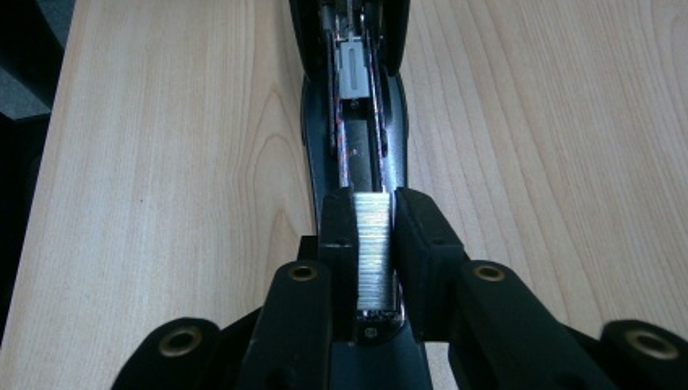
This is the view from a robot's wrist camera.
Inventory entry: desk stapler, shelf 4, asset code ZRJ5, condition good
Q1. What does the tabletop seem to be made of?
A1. wood or wood laminate

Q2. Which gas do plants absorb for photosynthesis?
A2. carbon dioxide

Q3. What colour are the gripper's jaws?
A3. black

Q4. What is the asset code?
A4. ZRJ5

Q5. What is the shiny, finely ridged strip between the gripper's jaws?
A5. a strip of staples

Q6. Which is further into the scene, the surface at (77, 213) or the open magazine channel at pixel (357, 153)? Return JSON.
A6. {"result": "surface at (77, 213)"}

